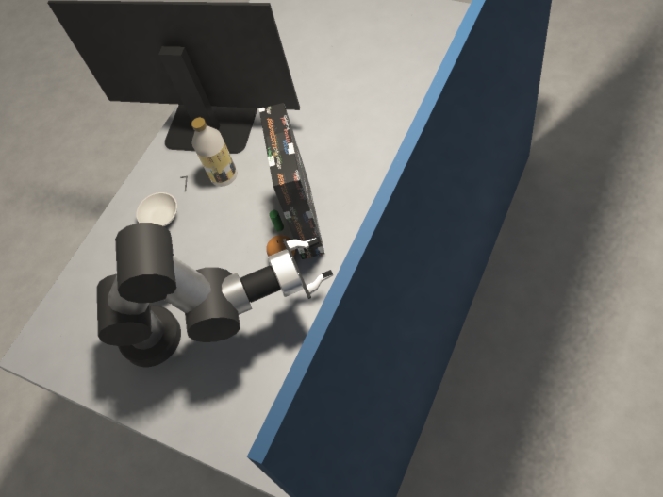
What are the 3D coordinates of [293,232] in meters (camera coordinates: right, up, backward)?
(-0.079, 0.033, -1.430)

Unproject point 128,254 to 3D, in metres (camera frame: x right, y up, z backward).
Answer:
(-0.353, -0.010, -1.195)

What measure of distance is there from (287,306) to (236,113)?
0.574 metres

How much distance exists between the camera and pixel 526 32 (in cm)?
154.5

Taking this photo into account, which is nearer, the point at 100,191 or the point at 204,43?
the point at 204,43

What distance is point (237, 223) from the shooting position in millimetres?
1605

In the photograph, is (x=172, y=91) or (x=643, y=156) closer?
(x=172, y=91)

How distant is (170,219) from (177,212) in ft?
0.160

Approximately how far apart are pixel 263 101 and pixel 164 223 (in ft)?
1.226

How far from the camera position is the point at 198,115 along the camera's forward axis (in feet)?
5.554

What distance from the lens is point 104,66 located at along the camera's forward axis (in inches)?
64.61

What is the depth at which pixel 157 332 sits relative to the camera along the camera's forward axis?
1425 mm

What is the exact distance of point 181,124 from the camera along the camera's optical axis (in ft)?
5.838

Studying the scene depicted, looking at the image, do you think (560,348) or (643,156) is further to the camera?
(643,156)

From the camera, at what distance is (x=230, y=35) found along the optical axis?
1.467 m

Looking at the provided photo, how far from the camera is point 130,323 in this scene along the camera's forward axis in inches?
51.28

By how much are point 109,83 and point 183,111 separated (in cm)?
19.7
